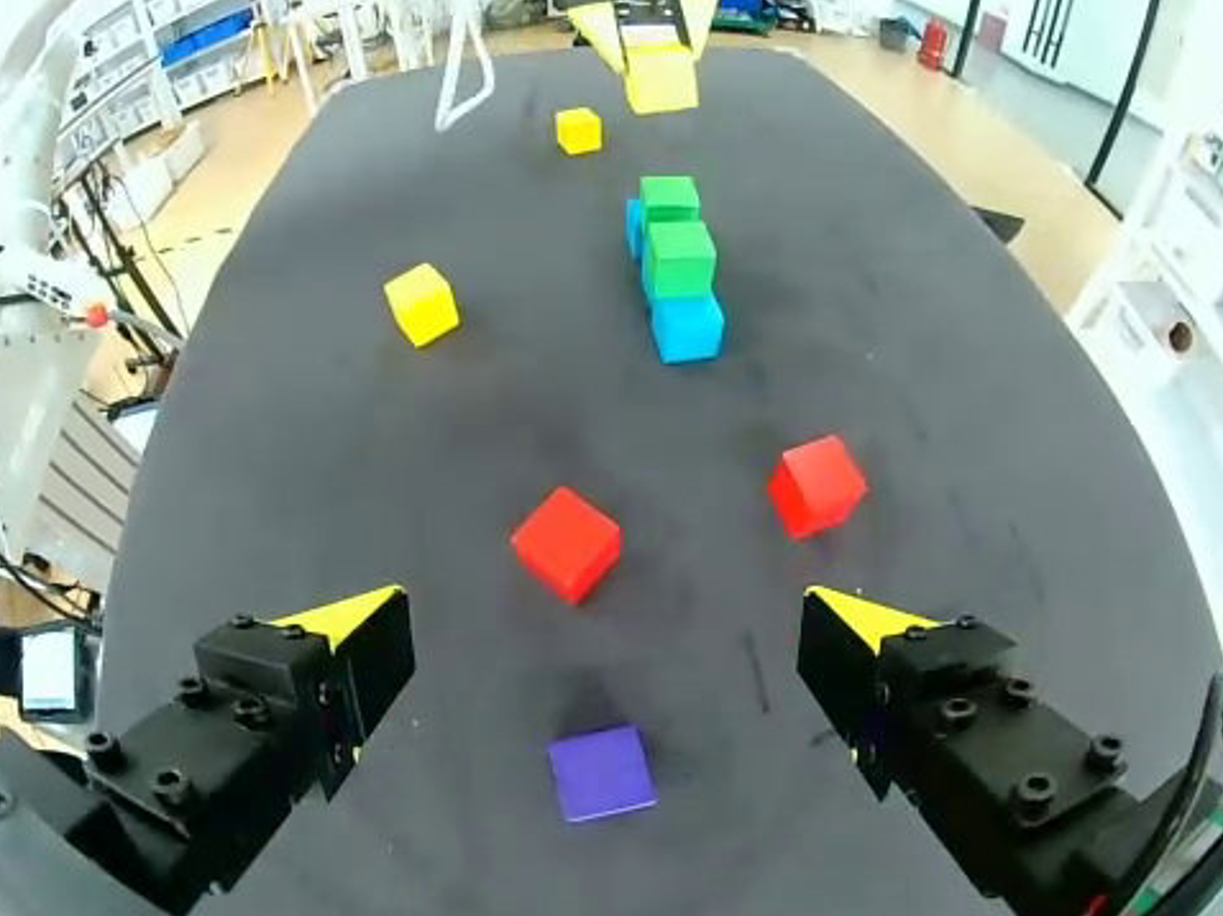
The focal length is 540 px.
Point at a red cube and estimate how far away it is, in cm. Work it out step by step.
Location: (566, 541)
Endpoints: (533, 512), (602, 572)
Size in the image = sqrt((602 - 533)^2 + (572 - 512)^2) = 91 px
Physical size: about 3.5 cm
Distance from the camera = focal length * physical size / size in the image = 540 * 3.5 / 91 = 20.8 cm
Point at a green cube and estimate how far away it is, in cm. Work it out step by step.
Location: (679, 252)
Endpoints: (675, 222), (681, 299)
Size in the image = sqrt((681 - 675)^2 + (299 - 222)^2) = 77 px
Physical size: about 4.0 cm
Distance from the camera = focal length * physical size / size in the image = 540 * 4.0 / 77 = 28.1 cm
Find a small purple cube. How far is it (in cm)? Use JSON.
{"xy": [599, 768], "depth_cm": 14.7}
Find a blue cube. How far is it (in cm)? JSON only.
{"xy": [686, 323], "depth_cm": 27.1}
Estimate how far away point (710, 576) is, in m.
0.221
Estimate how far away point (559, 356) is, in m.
0.292
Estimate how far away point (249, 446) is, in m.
0.252
